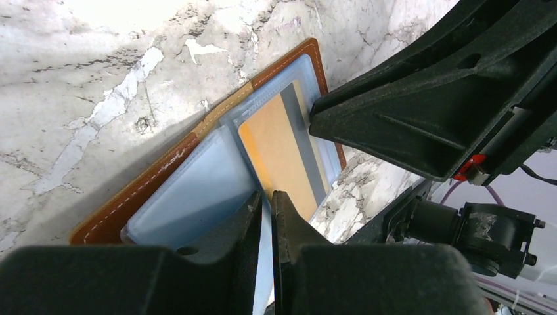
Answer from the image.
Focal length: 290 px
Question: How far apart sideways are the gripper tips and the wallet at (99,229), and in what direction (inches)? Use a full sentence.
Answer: The side offset from the fingertips to the wallet at (99,229) works out to 2 in to the left.

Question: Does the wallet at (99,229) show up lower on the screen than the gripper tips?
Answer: Yes.

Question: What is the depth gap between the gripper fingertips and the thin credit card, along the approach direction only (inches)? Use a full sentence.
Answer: Moving straight along its axis, the tool tip reaches the level of the thin credit card after 1 in.

